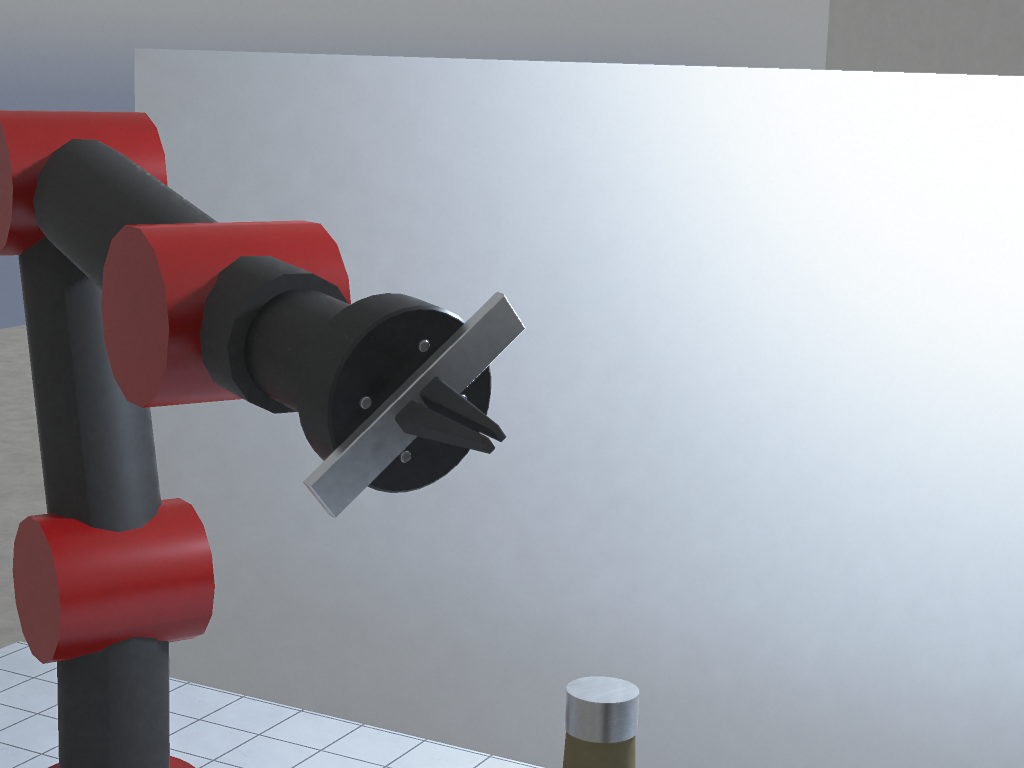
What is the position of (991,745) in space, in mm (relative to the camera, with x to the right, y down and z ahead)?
(340, 257, 1197)

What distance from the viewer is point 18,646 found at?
138.1cm

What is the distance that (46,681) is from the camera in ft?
4.29

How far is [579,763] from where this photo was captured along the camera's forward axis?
68.5cm

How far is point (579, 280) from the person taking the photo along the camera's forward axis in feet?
4.24

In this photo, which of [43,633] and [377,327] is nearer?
[377,327]

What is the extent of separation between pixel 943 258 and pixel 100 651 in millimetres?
615

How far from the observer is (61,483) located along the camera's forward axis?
0.99 meters

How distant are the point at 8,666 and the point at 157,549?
1.344ft

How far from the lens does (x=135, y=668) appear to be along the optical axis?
1001 mm

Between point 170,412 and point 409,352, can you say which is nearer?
point 409,352

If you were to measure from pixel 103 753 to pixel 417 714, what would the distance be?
1.480 ft

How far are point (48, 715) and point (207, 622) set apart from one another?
287 millimetres

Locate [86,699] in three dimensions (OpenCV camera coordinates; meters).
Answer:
(-0.252, 0.187, 1.000)

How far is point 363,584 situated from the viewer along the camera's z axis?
142.7cm

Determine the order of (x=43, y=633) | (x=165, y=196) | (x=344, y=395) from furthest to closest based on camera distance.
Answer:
(x=43, y=633) > (x=165, y=196) > (x=344, y=395)

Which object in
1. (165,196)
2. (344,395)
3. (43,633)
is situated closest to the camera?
(344,395)

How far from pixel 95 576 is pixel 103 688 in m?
0.07

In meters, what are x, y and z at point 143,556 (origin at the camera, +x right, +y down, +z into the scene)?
(-0.216, 0.101, 0.989)

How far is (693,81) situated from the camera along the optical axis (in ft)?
4.02

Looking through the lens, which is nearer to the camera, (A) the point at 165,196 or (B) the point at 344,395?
(B) the point at 344,395

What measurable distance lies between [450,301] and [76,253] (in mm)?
463

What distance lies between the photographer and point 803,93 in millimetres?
1188
